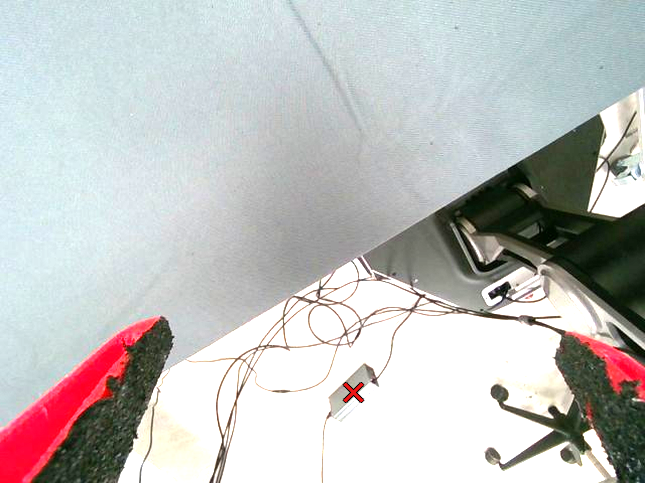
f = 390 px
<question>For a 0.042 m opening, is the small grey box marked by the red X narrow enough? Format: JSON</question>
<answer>{"value": false}</answer>
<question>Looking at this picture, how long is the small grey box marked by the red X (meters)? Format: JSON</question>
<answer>{"value_m": 0.25}</answer>
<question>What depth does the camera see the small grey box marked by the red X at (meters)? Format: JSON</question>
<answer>{"value_m": 1.42}</answer>
